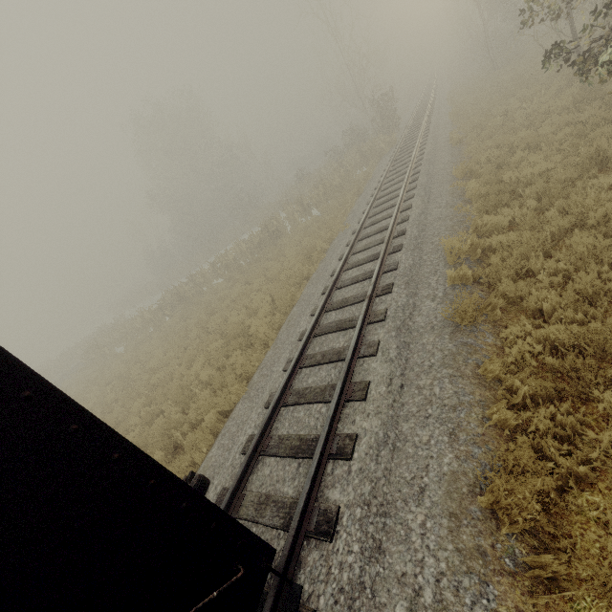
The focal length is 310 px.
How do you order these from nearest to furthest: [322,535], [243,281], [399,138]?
1. [322,535]
2. [243,281]
3. [399,138]

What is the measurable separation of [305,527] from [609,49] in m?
11.4

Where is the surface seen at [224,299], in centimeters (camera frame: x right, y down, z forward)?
(-476, -36, 1781)

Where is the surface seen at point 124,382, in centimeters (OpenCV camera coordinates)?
(-915, 389, 1545)

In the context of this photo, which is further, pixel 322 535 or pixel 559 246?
pixel 559 246

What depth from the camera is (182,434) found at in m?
8.91

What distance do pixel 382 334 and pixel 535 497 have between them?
3.60m

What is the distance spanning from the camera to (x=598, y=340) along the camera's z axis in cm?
411

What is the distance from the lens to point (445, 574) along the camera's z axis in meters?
3.09

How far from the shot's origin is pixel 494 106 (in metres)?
16.2

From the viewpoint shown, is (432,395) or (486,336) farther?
(486,336)

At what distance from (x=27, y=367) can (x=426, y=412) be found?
4.59 m

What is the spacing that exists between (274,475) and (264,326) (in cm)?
536

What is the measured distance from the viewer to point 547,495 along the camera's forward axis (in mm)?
3357

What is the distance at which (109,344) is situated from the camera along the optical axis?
87.4 ft

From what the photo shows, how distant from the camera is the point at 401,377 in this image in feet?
17.6

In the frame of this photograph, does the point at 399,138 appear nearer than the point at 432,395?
No

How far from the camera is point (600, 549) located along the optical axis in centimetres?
299

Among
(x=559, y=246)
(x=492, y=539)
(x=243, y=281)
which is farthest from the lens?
(x=243, y=281)

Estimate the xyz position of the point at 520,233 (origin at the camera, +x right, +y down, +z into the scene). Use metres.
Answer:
(4.91, -1.65, 7.00)

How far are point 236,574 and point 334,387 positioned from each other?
3.58 m
